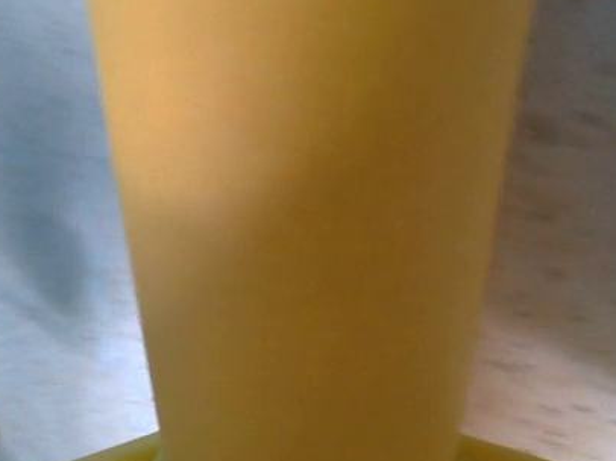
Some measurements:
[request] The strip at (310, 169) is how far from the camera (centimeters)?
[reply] Roughly 4.7 cm.
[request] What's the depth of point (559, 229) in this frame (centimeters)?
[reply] Close to 10.2 cm.
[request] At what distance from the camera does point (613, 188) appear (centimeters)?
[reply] Roughly 9.4 cm from the viewpoint.
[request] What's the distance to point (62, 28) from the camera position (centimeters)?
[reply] About 20.5 cm.
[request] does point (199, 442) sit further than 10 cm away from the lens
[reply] no
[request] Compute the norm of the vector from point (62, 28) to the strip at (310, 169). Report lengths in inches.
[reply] Roughly 7.5 in in a straight line.
